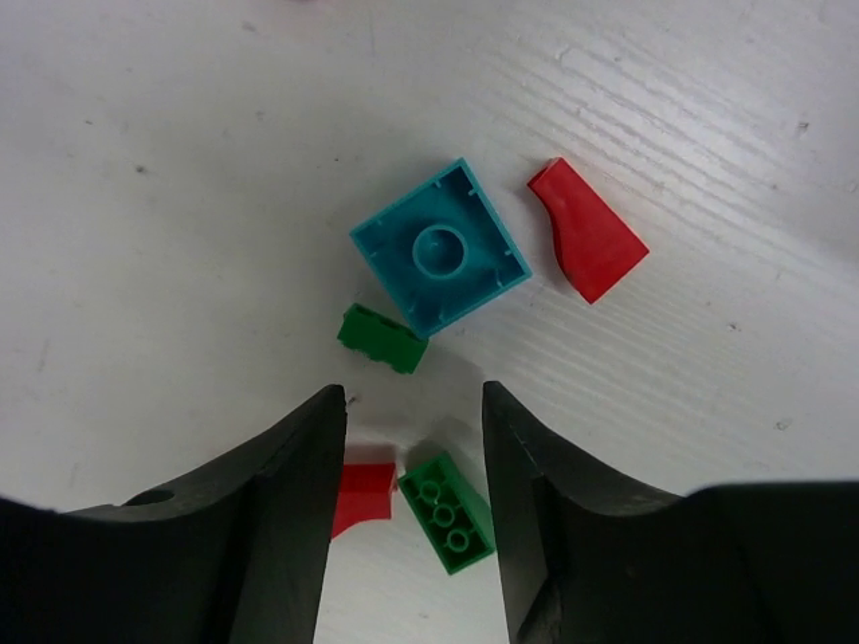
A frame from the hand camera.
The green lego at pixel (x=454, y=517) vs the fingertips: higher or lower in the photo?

lower

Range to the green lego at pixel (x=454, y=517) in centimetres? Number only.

15.6

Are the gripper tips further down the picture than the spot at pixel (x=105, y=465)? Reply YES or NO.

NO

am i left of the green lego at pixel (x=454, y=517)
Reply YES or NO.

YES

